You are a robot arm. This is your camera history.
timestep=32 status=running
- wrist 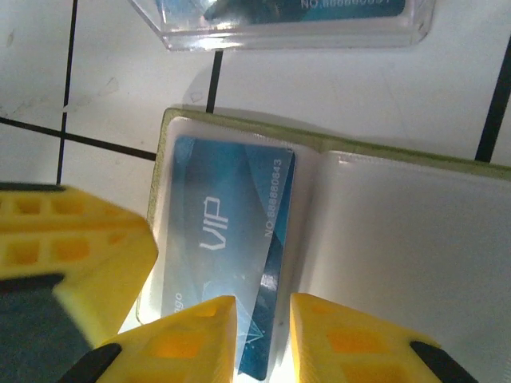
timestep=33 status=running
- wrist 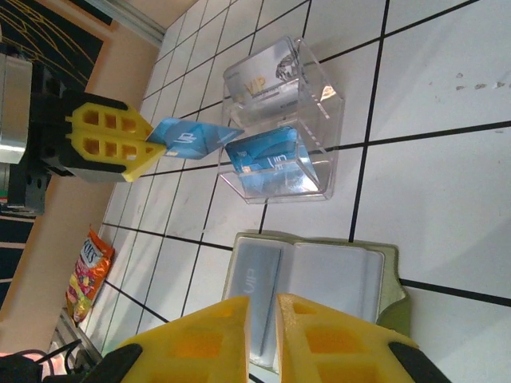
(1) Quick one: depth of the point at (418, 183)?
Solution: 20.7 cm
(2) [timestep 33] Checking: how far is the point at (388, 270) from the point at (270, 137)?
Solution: 13.5 cm
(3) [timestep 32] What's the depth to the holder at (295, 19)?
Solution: 10.6 cm
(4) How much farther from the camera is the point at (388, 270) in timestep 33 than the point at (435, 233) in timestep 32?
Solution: 11.2 cm
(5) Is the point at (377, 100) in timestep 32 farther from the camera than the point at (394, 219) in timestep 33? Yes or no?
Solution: no
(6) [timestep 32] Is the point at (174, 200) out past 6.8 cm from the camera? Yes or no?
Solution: yes
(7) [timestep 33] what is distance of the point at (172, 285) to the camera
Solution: 39.3 cm
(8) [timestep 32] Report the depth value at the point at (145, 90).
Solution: 15.0 cm
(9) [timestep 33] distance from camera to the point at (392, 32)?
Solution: 26.2 cm
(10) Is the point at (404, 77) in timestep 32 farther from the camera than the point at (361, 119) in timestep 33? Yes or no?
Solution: no
